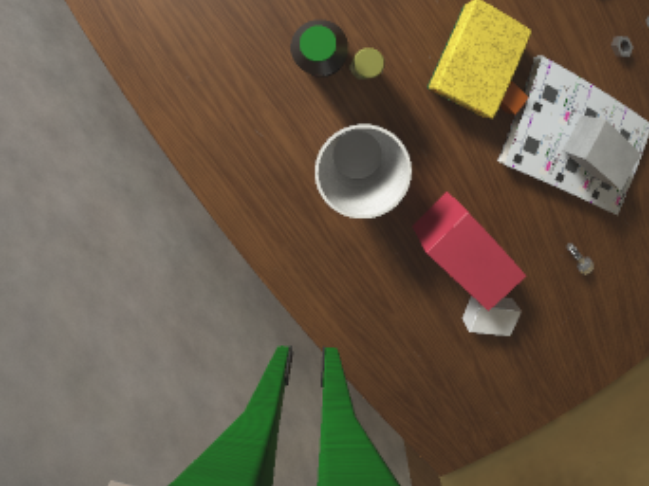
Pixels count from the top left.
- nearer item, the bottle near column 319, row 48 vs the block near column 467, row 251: the bottle
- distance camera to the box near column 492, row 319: 47.2 cm
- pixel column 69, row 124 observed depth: 38.8 cm
